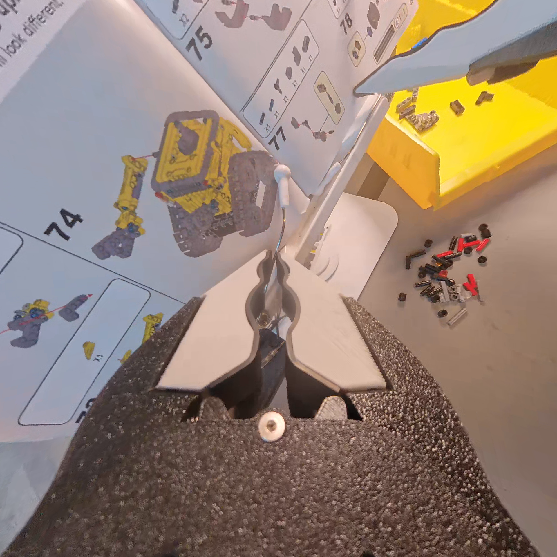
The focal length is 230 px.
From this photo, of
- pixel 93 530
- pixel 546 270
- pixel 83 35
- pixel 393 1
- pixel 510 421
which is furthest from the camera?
pixel 546 270

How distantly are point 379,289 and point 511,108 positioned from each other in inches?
11.25

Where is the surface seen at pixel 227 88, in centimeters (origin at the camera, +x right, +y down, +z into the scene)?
(-2.6, -9.7, 11.9)

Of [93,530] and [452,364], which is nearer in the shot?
[93,530]

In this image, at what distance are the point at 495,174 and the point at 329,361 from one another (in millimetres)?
315

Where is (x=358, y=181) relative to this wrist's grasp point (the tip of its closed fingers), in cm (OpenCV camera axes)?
(11.9, -12.9, 19.4)

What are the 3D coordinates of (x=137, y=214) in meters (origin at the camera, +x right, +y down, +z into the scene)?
(-0.063, -0.028, 0.104)

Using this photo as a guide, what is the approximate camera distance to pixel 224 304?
9.3 cm

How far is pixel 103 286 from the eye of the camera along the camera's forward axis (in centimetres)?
10.3

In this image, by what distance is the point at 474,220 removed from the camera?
27.6cm

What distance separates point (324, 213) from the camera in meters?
0.16

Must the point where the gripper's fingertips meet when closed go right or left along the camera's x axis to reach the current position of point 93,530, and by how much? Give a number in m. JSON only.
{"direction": "left", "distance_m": 0.031}

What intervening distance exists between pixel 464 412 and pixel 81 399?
1.001 feet

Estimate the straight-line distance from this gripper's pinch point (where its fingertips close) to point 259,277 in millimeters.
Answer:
44

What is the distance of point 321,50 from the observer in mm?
143

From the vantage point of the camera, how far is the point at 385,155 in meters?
0.30

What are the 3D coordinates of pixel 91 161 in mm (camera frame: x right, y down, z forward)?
(-73, -45, 91)

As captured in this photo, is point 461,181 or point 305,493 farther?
point 461,181

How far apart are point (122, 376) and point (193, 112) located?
0.366 ft

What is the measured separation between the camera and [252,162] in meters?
0.13

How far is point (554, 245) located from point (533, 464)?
209mm

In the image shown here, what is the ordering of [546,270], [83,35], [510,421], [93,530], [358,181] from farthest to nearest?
[358,181] > [546,270] > [510,421] > [83,35] > [93,530]

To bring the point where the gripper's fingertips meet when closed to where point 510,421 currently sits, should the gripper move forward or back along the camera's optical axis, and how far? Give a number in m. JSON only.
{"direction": "forward", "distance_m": 0.060}

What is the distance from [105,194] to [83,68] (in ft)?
0.14

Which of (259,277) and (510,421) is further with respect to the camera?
(510,421)

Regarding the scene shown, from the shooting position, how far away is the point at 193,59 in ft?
0.35

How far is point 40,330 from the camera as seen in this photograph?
0.309 ft
